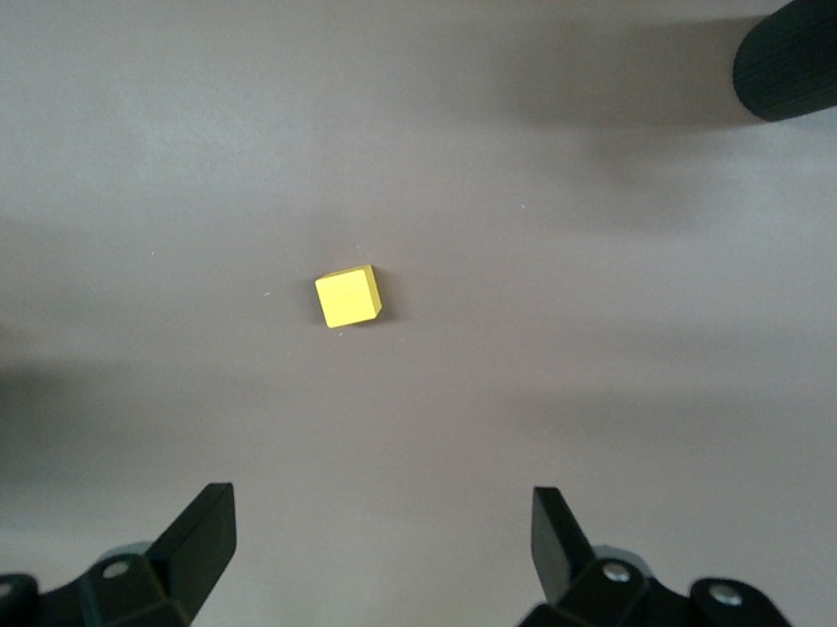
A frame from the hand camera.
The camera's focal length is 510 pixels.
1. To grab the black ribbed cylinder, do I steer left or right?
To grasp the black ribbed cylinder, the jaws have to slide right.
2. To grab the yellow block, do I steer left or right?
To grasp the yellow block, the jaws have to slide left.
3. How much farther forward along the gripper's axis is the black ribbed cylinder than the fingertips?
To be level with the black ribbed cylinder, the gripper must still advance 9.7 in.
